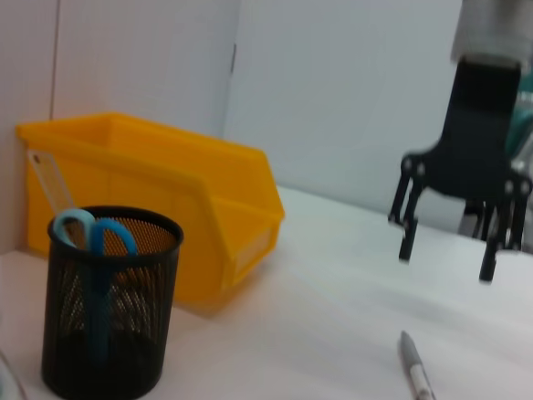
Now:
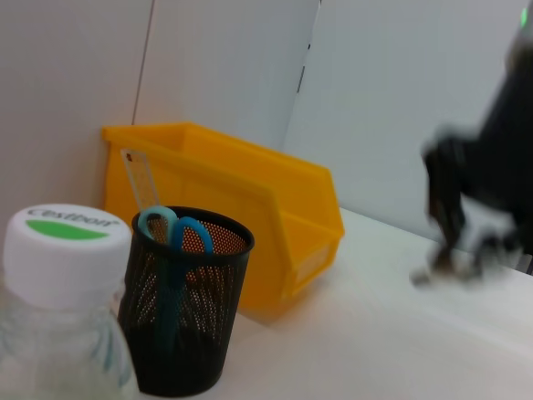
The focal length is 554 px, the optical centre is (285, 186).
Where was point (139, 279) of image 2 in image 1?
[61, 286]
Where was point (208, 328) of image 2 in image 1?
[143, 328]
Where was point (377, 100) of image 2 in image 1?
[310, 78]
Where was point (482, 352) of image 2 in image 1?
[424, 321]
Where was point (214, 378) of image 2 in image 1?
[154, 380]
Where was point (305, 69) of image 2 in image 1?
[235, 50]
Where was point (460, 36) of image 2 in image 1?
[387, 8]
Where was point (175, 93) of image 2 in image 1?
[95, 83]
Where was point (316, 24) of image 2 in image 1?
[243, 2]
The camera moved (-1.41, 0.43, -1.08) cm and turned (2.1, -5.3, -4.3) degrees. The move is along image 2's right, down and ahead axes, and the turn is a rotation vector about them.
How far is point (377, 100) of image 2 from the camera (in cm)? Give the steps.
In image 1: (310, 78)
Lens distortion: small
With the camera's turn undone = (310, 78) rotated by (-2.1, 5.3, 4.3) degrees = (369, 102)
Parallax in x = 369 − 377 = -8 px, too small to triangulate
Depth ≈ 87.0 cm
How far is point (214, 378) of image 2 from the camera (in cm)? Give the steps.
In image 1: (154, 380)
Lens distortion: small
With the camera's turn undone = (154, 380) rotated by (-2.1, 5.3, 4.3) degrees = (191, 391)
Parallax in x = 191 − 214 = -23 px
Pixels from centre = 191 − 285 = -94 px
Depth = (focal length × move right − pixels from centre × move ahead) / parallax = (554 × (-1.41) − (-94) × (-1.08)) / (-23) = (-781.14 − 101.52) / (-23) = -882.66 / (-23) = 38.4 cm
